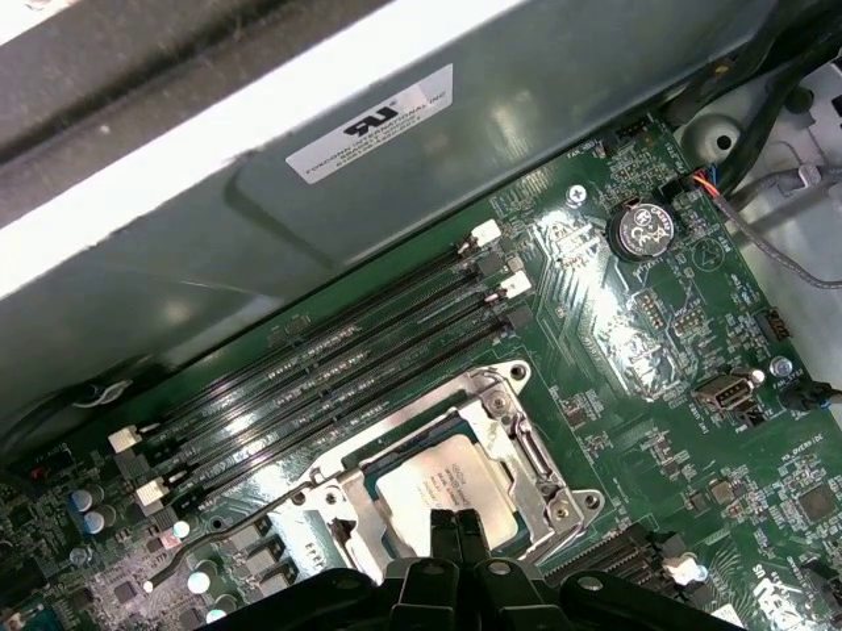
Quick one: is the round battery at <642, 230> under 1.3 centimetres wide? no
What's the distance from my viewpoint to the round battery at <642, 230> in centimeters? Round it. 19 centimetres
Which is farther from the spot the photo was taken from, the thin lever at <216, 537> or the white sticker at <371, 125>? the thin lever
